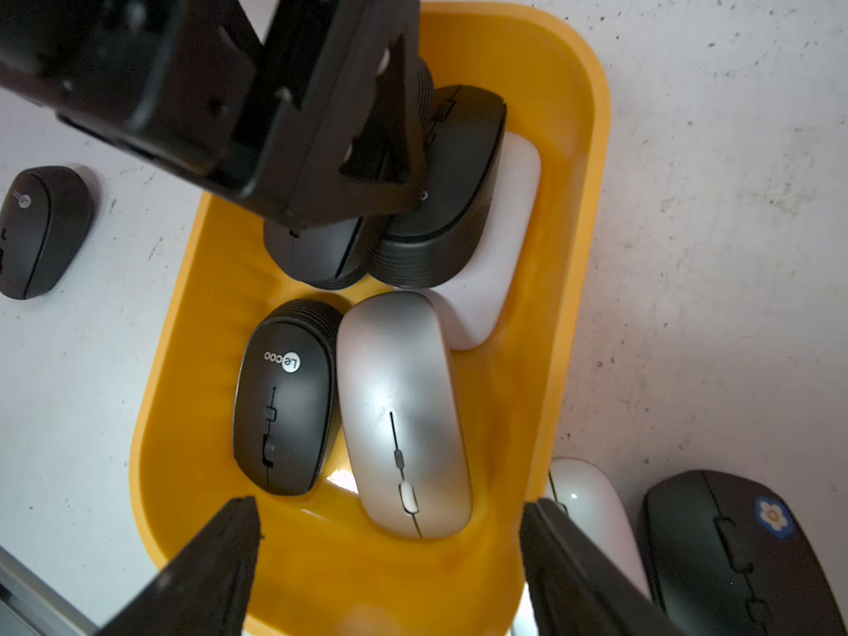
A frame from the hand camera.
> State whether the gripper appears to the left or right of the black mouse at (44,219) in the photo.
right
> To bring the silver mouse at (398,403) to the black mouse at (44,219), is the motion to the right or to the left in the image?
left
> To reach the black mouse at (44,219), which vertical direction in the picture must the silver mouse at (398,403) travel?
up
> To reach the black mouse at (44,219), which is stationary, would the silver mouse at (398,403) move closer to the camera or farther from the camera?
farther
